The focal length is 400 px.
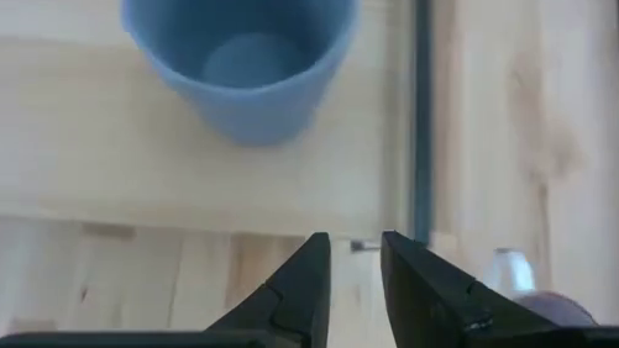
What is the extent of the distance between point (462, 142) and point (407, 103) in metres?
0.182

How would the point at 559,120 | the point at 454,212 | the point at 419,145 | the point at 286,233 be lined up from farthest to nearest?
the point at 559,120 > the point at 454,212 > the point at 286,233 > the point at 419,145

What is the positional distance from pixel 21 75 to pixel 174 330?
233mm

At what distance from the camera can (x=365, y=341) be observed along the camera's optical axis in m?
0.355

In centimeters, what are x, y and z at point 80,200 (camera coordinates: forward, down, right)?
(22.4, 1.5, -12.7)

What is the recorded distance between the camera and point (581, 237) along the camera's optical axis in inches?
15.33

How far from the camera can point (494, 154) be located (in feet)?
1.318

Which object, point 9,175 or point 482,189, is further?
point 482,189

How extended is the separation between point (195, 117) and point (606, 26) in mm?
470

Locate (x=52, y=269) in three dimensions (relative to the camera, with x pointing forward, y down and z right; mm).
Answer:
(351, 84, -226)

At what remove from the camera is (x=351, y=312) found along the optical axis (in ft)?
1.181

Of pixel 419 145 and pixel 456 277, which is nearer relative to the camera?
pixel 456 277

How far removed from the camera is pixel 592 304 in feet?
1.232

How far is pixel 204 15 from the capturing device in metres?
0.197

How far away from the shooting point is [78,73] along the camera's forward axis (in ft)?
0.779

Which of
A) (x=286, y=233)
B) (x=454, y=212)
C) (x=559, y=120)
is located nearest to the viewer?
(x=286, y=233)

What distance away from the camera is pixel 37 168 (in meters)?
0.225

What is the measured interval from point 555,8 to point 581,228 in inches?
9.74

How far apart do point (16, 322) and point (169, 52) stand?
0.999 ft

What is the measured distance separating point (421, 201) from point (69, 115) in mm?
203

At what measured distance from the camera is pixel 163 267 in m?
0.358

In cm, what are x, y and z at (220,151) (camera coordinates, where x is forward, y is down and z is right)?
(23.4, -1.3, -5.2)
